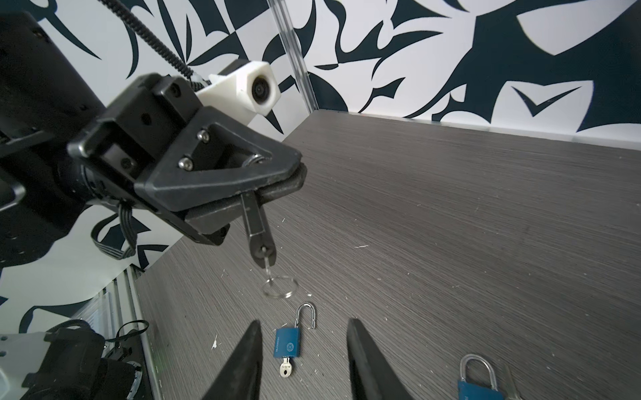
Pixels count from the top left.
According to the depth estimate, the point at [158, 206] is 13 centimetres from the camera.
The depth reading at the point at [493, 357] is 25 centimetres.
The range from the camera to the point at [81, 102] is 15 centimetres.
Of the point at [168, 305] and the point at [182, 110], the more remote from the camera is the point at [168, 305].
